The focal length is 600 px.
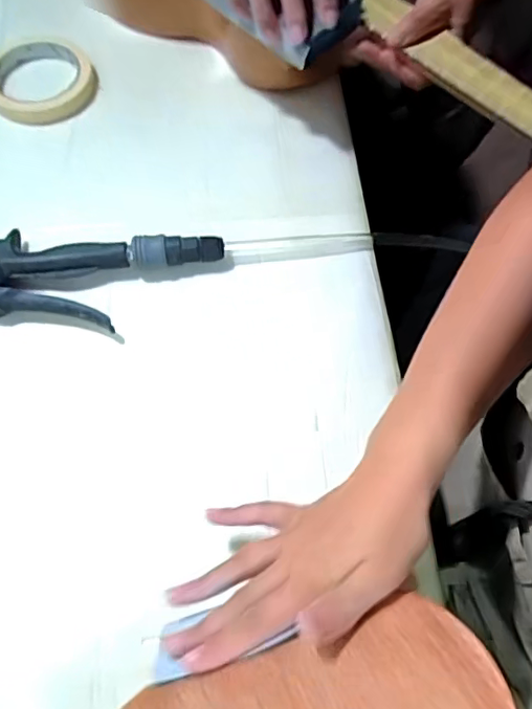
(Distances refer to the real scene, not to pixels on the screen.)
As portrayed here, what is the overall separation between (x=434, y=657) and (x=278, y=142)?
439 millimetres

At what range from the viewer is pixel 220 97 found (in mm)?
574

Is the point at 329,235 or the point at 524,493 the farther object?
the point at 329,235

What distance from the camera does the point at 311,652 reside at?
0.969 feet

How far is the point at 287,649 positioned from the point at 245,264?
0.300 m

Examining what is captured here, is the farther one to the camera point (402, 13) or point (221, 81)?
point (221, 81)

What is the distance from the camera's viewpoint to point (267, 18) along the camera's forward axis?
0.469 meters

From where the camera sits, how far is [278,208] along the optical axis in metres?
0.527

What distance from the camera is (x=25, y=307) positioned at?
463 millimetres

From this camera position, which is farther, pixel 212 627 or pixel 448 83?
pixel 448 83

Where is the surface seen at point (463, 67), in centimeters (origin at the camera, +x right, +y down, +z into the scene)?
(16.0, -23.3, 48.4)

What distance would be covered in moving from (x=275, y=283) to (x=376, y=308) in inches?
3.50

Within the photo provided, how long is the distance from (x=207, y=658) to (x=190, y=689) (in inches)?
0.66

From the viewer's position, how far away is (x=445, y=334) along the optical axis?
1.080 ft

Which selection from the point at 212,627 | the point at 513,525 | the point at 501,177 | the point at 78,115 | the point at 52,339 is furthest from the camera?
the point at 501,177

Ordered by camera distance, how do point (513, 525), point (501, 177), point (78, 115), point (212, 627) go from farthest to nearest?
point (501, 177)
point (78, 115)
point (513, 525)
point (212, 627)

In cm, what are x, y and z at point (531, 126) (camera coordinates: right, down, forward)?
(20.9, -17.9, 46.6)

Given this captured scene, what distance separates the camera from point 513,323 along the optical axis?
31.3 cm

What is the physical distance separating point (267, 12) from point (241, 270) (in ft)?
0.649

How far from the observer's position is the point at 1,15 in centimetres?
64.5

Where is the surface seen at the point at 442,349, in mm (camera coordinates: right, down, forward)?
(98, -3, 328)

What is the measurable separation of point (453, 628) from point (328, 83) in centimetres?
49.8

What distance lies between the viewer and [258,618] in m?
0.314
